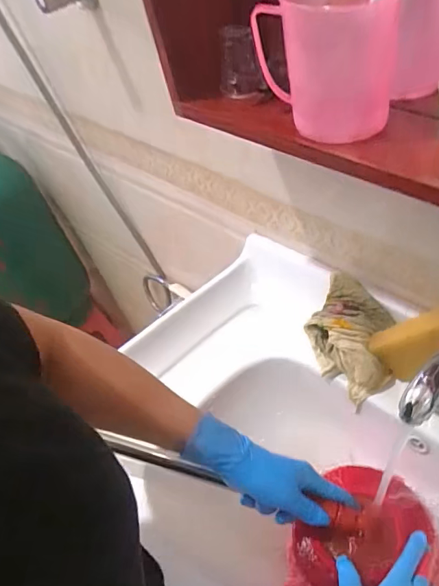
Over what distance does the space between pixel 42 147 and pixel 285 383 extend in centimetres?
99.2

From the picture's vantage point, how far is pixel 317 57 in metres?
0.37

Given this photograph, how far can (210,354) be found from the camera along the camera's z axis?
70.2cm

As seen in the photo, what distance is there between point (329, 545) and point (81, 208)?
1.18m

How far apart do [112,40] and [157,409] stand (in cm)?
60.1

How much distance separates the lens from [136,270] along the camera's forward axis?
1.39m

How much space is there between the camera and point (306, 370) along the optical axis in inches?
23.74

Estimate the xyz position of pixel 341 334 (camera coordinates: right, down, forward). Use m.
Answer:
(0.171, 0.059, 0.558)

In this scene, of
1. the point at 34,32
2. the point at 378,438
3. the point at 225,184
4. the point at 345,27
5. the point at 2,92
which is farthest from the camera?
the point at 2,92

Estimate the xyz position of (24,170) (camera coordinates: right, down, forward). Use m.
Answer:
(-0.530, -0.323, 1.470)

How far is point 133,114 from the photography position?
0.85 m

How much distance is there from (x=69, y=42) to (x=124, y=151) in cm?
17.4

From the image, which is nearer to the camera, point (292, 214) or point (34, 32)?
point (292, 214)

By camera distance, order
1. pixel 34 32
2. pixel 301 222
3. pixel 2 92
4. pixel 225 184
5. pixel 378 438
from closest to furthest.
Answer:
1. pixel 378 438
2. pixel 301 222
3. pixel 225 184
4. pixel 34 32
5. pixel 2 92

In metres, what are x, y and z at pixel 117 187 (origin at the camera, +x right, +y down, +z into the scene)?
(-0.205, -0.216, 1.085)

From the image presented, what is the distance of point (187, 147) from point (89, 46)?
0.22m

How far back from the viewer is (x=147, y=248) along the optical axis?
117.3 centimetres

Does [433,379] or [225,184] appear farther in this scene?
[225,184]

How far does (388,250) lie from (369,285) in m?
0.07

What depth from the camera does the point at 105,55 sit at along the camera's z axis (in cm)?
79.8

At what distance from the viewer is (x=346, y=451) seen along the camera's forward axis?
0.57 metres

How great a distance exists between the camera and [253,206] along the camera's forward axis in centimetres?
71.7

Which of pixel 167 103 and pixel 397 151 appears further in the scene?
pixel 167 103
